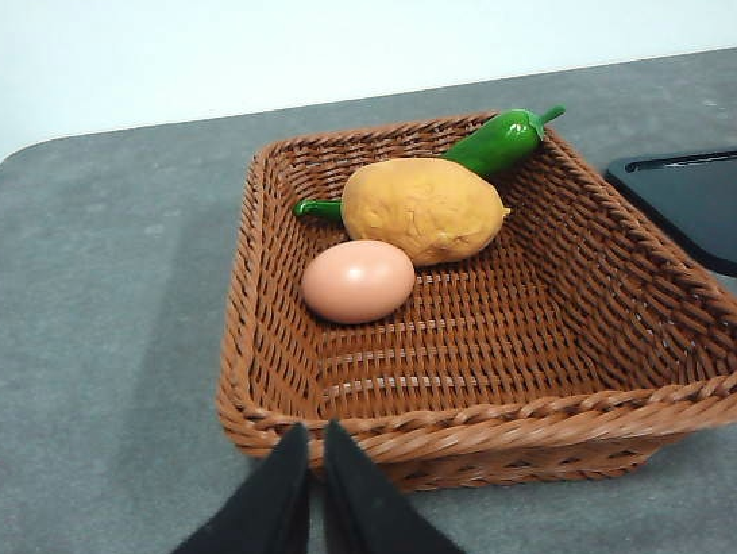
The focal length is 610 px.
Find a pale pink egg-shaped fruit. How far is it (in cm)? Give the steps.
Location: (359, 279)
Edge pixels: (301, 282), (415, 282)
Span in pixels = 415 - 301 = 114 px
Real span: about 5.9 cm
Depth = focal length * real span / span in pixels = 610 * 5.9 / 114 = 31.6 cm
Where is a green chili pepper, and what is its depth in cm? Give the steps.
Location: (494, 142)
Edge pixels: (493, 118), (520, 158)
Span in pixels = sqrt((520 - 493)^2 + (158 - 118)^2) = 48 px
Real span: about 3.1 cm
Depth = focal length * real span / span in pixels = 610 * 3.1 / 48 = 39.4 cm
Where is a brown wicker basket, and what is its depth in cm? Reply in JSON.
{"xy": [281, 360], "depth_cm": 27.1}
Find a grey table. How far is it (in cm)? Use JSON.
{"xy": [38, 319], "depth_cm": 38.4}
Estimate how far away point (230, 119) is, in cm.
70.0
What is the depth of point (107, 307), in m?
0.388
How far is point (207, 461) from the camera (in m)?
0.273
